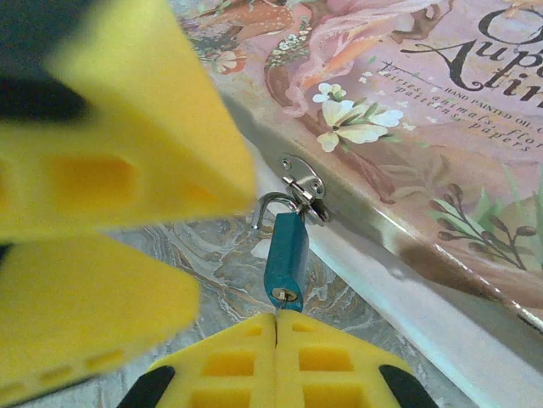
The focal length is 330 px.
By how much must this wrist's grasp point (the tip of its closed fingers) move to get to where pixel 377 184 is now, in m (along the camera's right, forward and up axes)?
(0.031, 0.008, 0.042)

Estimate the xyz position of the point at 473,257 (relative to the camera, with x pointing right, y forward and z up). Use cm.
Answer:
(5.1, 8.4, -1.3)

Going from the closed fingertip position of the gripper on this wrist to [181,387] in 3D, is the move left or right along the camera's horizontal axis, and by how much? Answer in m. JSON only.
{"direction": "left", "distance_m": 0.017}

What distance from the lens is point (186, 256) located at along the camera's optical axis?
194mm

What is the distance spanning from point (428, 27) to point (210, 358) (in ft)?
0.497

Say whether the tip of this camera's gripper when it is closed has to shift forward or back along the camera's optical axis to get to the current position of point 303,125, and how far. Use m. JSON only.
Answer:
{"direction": "forward", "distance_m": 0.026}

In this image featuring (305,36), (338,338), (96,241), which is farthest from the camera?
(305,36)

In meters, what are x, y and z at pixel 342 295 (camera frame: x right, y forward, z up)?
(0.036, 0.169, -0.046)

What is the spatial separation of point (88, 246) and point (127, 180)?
57mm

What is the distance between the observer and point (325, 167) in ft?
0.354

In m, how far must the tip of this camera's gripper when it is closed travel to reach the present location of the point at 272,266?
0.022

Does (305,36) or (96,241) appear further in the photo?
(305,36)

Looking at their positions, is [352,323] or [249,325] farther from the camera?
[352,323]

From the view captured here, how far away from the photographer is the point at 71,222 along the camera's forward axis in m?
0.046

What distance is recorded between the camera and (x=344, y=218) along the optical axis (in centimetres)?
11.8

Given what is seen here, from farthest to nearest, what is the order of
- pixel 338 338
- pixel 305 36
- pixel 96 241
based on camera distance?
pixel 305 36 → pixel 96 241 → pixel 338 338

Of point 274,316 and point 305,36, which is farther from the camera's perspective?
point 305,36

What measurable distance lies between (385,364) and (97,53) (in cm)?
6.9

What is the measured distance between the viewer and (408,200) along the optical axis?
96 millimetres

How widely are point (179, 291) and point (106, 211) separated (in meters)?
0.060

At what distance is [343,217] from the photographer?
4.63 inches

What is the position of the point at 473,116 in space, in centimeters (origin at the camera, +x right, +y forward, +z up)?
(6.7, 11.0, 3.0)

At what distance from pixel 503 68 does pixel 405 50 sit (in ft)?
0.118

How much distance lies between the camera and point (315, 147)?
11.2 centimetres

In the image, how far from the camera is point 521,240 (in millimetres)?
85

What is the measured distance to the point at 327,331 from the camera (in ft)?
0.256
